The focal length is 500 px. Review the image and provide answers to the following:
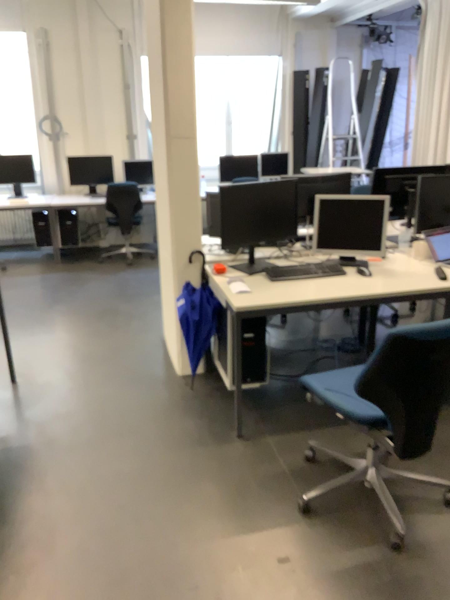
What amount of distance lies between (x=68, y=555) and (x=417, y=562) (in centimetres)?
131

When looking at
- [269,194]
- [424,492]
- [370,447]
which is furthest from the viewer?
[269,194]

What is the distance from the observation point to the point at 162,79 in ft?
9.06

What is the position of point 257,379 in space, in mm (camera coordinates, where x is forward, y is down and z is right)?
(2832, 485, 190)

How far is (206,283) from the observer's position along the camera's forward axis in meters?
3.00

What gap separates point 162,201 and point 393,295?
141 cm

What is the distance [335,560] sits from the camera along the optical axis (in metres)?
1.88

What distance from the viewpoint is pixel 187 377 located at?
10.8ft

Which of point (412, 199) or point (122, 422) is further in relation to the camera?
point (412, 199)

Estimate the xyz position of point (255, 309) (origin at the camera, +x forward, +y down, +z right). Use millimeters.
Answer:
(2475, 79, 155)

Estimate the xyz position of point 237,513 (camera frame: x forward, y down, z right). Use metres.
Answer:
(2.11, 0.92, 0.05)

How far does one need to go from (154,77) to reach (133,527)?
2264 mm

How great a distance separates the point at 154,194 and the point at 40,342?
1607mm

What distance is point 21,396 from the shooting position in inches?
121

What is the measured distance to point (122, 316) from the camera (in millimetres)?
4348

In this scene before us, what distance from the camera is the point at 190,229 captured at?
9.96 ft

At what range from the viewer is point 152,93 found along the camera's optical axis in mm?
2826

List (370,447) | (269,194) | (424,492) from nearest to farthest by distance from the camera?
(424,492), (370,447), (269,194)

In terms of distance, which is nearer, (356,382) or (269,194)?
(356,382)

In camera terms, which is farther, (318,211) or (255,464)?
(318,211)

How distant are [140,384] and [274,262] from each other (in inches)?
44.8

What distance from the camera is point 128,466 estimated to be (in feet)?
7.89

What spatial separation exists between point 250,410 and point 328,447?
1.82ft
